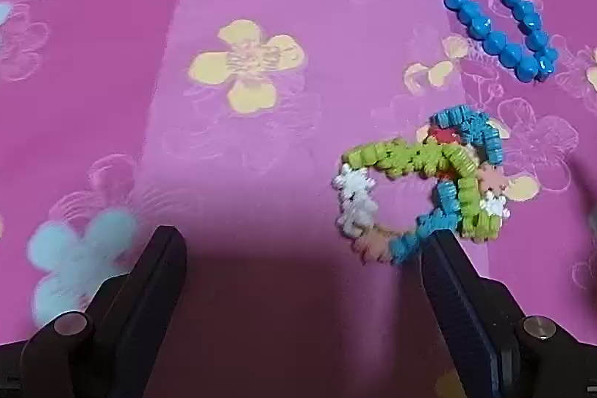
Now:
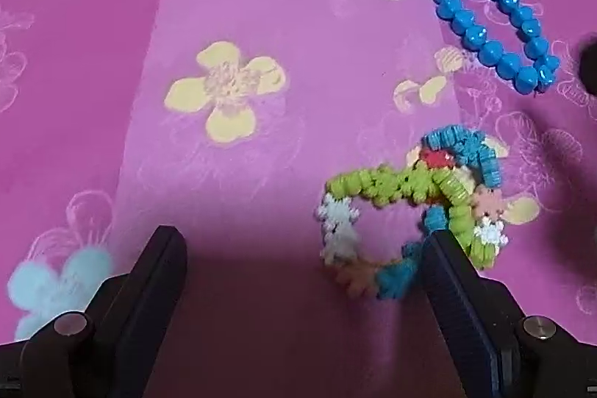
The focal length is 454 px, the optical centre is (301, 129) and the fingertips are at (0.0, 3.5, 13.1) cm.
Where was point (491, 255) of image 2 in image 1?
[496, 226]
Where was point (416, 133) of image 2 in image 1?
[425, 113]
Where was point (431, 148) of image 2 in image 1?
[439, 126]
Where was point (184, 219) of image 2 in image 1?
[205, 187]
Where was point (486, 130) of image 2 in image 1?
[489, 113]
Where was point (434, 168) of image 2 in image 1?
[444, 143]
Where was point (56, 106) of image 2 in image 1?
[80, 75]
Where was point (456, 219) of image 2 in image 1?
[465, 190]
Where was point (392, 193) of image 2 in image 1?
[404, 165]
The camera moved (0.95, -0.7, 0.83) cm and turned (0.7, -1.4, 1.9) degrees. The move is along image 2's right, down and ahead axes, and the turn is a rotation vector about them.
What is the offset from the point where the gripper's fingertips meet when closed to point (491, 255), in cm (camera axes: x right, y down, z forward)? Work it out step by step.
Match in image 1: (496, 226)
Lens distortion: too large to triangulate
Depth by eye ≈ 12.5 cm
Right of the camera ≈ 5.7 cm
Down from the camera ≈ 3.8 cm
Offset = (right, down, depth) − fingertips = (5.7, 3.8, 12.5) − (0.0, 3.5, 13.1) = (5.7, 0.3, -0.6) cm
If I closed now, would that point be between the fingertips? no
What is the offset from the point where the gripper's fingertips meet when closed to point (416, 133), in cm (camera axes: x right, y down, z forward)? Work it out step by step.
Match in image 1: (425, 113)
Lens distortion: small
Corrected for the turn = (425, 113) rotated by (-0.7, 1.4, -1.9) degrees = (436, 114)
Shift in x = 436 − 416 = 20 px
Pixels from centre = 436 − 301 = 135 px
Depth = (focal length × move right − pixels from centre × move ahead) ÷ shift = (454 × 0.95 − 135 × 0.83) ÷ 20 = (431.3 − 112.05) ÷ 20 = 319.25 ÷ 20 = 16.0 cm
Right of the camera = (x − centre x) × depth ÷ focal length = (416 − 301) × 16.0 ÷ 454 = 4.1 cm
Down from the camera = (y − centre y) × depth ÷ focal length = (133 − 129) × 16.0 ÷ 454 = 0.1 cm
Offset = (right, down, depth) − fingertips = (4.1, 0.1, 16.0) − (0.0, 3.5, 13.1) = (4.1, -3.4, 2.9) cm
If I closed now, would that point be between the fingertips? no
